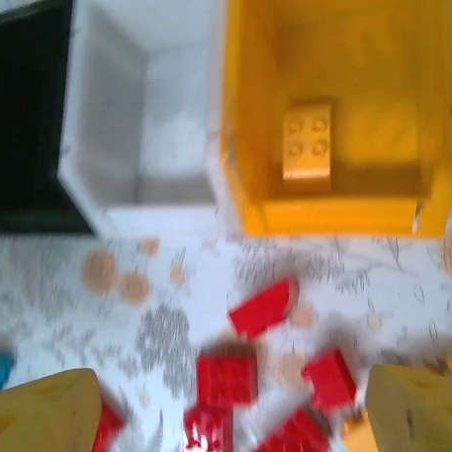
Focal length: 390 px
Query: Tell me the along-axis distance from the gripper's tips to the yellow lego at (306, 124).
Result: ~0.20 meters.
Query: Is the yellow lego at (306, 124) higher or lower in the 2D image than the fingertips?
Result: Higher.
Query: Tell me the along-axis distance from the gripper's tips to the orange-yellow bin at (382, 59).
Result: ~0.22 meters.
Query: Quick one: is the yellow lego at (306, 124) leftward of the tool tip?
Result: No.
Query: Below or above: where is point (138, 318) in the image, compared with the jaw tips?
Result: Above.
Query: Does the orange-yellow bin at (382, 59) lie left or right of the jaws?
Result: Right.
